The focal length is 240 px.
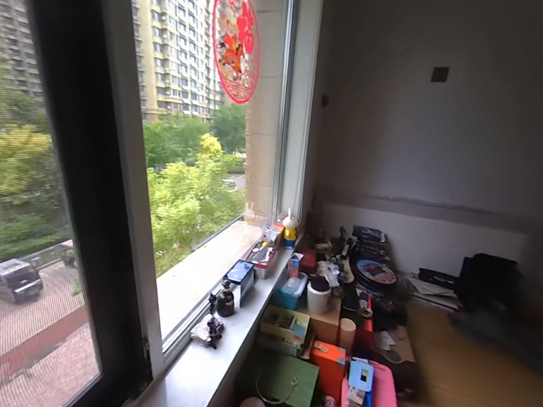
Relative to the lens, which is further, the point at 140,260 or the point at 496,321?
the point at 496,321

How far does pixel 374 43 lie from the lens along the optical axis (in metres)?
1.415

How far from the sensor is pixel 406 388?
1.044m

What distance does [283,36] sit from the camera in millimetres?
1220

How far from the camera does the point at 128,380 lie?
0.575 meters

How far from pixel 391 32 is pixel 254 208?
1.235m

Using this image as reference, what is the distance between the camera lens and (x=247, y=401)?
32.24 inches

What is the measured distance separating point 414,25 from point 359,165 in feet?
3.044

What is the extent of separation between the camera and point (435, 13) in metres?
1.080

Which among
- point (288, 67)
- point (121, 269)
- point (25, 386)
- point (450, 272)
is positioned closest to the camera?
point (121, 269)

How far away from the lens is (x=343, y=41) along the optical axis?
1614mm

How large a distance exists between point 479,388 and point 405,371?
920 mm

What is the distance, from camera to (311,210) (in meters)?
1.925

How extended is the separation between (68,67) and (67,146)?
0.401 feet

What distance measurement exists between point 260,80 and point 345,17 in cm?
75.9

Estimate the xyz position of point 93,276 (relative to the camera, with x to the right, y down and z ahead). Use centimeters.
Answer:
(-35.4, 14.6, 48.3)

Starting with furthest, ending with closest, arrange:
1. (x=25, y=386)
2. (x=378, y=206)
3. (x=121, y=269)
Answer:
(x=378, y=206) → (x=25, y=386) → (x=121, y=269)

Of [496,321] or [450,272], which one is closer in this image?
[496,321]

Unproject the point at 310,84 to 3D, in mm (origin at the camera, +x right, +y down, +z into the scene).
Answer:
(208, -637, 1293)

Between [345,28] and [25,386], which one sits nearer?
[25,386]

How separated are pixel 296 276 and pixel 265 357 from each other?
1.181ft

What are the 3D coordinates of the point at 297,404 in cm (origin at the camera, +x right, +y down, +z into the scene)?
(8.7, 66.9, 80.5)

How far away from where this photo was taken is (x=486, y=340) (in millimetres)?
1452
